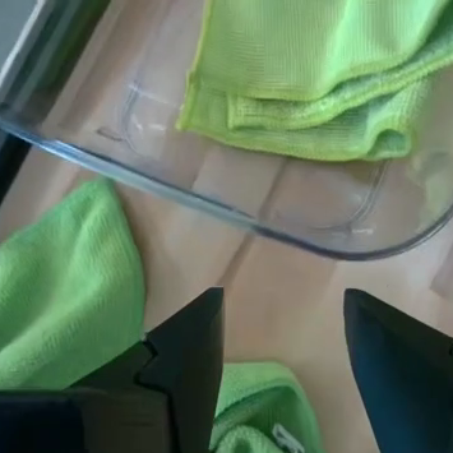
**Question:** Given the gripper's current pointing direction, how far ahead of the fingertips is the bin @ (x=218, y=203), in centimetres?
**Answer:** 12

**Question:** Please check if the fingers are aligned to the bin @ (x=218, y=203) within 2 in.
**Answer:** yes

